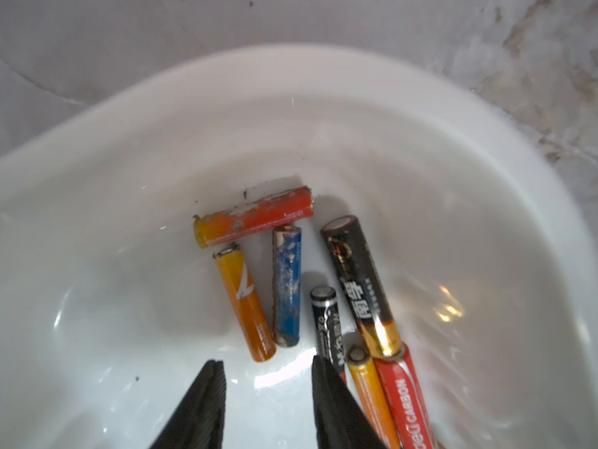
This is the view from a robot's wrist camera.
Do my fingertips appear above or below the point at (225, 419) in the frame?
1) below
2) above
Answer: 2
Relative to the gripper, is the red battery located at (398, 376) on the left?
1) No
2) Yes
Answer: 1
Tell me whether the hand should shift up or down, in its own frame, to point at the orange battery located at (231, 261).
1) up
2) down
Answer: 1
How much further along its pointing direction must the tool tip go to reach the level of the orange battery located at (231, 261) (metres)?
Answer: 0.021 metres
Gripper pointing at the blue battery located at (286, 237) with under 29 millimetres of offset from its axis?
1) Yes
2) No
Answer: 2
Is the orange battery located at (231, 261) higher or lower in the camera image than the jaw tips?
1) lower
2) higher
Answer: 2
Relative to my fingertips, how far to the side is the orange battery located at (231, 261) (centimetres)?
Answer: 1.5 centimetres to the left
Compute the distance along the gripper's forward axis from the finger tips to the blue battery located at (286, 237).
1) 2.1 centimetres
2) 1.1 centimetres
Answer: 1
